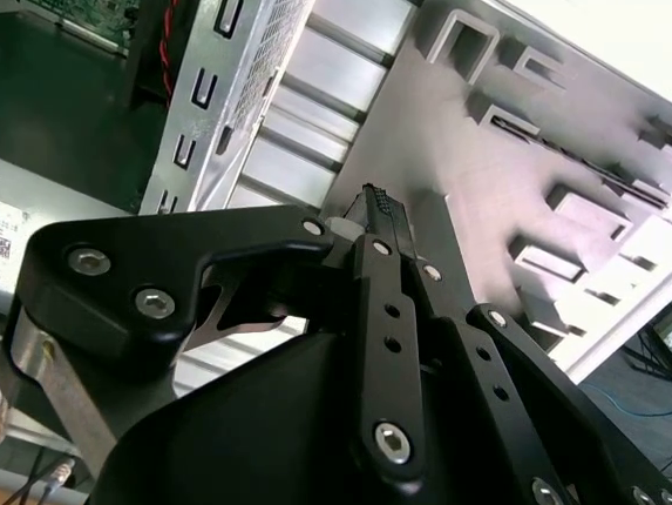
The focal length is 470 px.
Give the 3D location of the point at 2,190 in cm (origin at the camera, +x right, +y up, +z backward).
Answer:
(-12.6, 2.3, -17.5)

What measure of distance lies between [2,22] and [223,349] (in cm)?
29.2

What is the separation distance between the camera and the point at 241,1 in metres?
0.122

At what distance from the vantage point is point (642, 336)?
1283 millimetres

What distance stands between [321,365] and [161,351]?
28 millimetres

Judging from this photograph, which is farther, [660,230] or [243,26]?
[660,230]

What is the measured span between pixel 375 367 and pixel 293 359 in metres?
0.015

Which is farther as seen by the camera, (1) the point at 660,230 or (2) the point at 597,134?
(1) the point at 660,230

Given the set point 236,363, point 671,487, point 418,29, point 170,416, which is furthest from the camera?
point 236,363

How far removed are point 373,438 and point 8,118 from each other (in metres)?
0.203

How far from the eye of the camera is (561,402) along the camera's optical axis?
10.0 centimetres

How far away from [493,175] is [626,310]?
0.597 ft

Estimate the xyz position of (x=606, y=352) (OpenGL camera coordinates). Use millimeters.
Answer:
(243, -90, -412)

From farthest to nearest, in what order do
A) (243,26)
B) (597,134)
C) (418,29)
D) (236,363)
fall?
1. (236,363)
2. (597,134)
3. (418,29)
4. (243,26)

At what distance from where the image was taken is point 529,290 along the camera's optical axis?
37.1 cm

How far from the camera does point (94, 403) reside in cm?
6.9

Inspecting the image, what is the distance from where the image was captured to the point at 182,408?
0.215 ft

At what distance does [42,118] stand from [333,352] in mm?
185

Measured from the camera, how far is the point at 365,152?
0.317 metres

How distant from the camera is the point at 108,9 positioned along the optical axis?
26.8cm

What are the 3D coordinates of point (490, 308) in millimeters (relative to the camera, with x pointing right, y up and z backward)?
(42, -15, -127)

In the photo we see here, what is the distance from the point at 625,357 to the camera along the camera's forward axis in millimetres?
1542

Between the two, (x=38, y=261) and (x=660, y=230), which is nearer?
(x=38, y=261)
